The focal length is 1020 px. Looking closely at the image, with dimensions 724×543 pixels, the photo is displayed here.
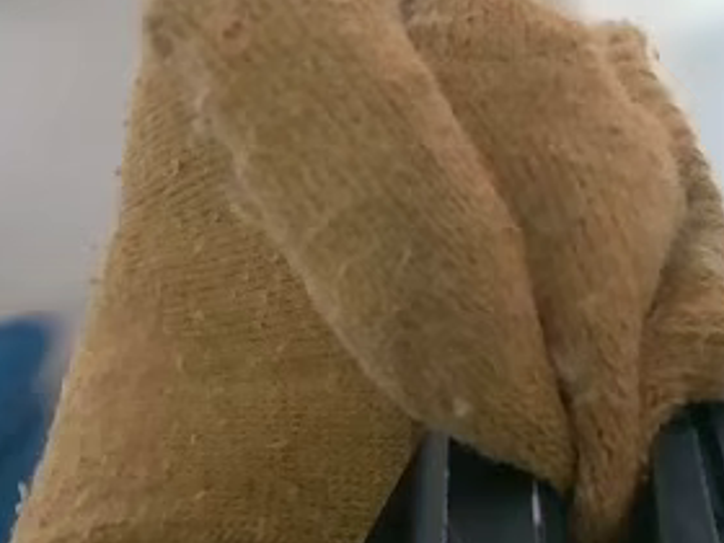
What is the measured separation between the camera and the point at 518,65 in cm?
7.5

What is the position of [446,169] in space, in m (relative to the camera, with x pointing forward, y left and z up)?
(0.072, -0.006, 0.007)

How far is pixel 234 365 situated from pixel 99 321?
15 millimetres

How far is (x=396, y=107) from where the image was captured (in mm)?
74

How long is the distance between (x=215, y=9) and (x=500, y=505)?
4.3 centimetres

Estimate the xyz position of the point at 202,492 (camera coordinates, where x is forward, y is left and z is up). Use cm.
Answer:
(8.2, 1.2, -1.7)

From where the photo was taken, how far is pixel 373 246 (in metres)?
0.07

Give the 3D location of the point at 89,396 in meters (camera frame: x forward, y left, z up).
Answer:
(0.090, 0.023, -0.011)

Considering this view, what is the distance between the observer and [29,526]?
0.09m

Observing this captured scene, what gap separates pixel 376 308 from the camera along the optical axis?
0.07 m

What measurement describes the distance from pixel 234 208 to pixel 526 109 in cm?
2.8

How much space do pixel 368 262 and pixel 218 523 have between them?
0.081ft

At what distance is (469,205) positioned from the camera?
0.07 metres

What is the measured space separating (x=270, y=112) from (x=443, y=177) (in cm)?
1.6

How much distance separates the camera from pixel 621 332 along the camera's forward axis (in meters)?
0.07

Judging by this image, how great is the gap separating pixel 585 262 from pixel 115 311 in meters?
0.04

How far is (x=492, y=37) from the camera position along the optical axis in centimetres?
7.5

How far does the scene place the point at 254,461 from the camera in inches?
3.26
